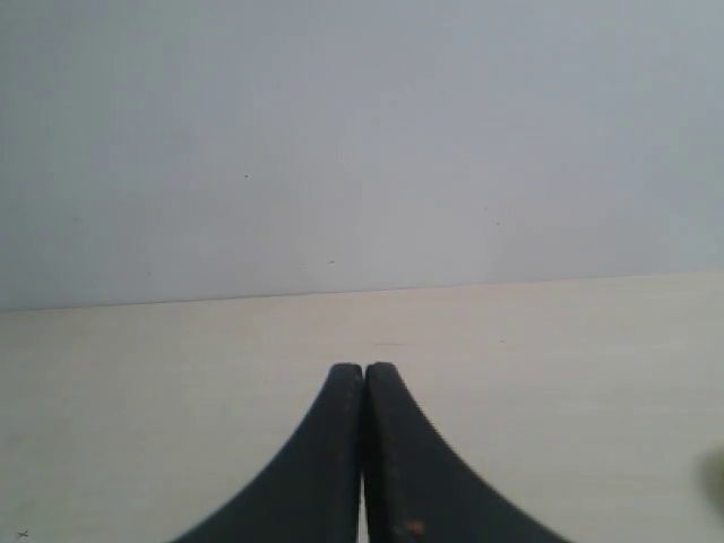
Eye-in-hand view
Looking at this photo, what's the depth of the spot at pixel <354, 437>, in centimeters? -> 8.8 centimeters
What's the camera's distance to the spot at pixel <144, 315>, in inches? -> 28.8 inches
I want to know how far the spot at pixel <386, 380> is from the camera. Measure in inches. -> 4.2 inches
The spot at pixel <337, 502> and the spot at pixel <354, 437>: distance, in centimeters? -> 2.0 centimeters
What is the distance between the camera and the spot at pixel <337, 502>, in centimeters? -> 6.8 centimeters
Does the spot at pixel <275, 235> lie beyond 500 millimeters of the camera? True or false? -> True
